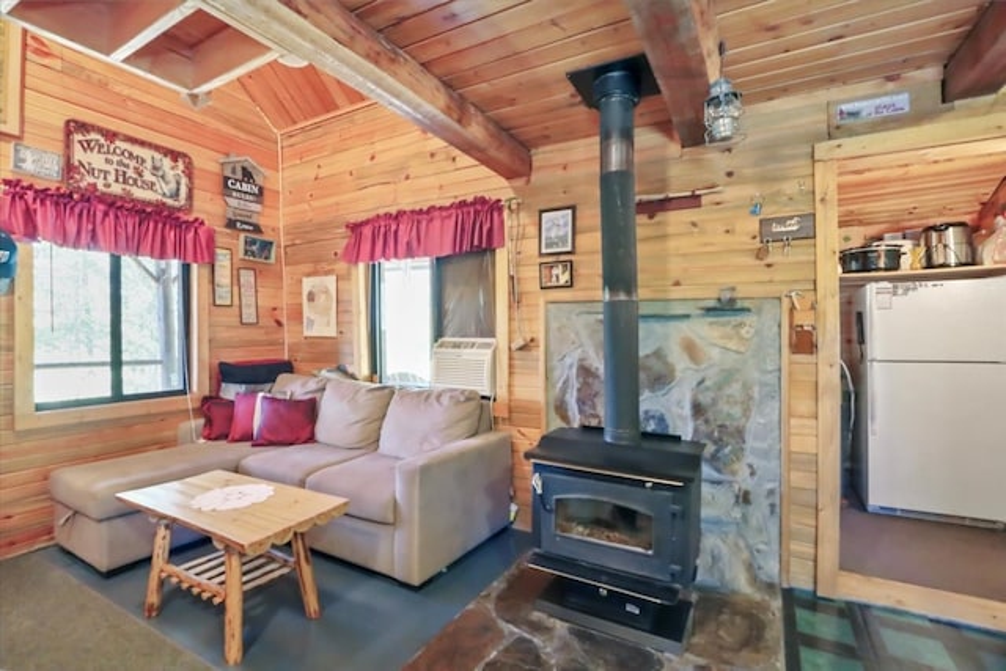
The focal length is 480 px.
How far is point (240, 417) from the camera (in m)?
3.332
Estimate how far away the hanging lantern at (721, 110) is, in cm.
175.8
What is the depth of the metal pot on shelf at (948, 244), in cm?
293.4
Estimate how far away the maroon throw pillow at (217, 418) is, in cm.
338.3
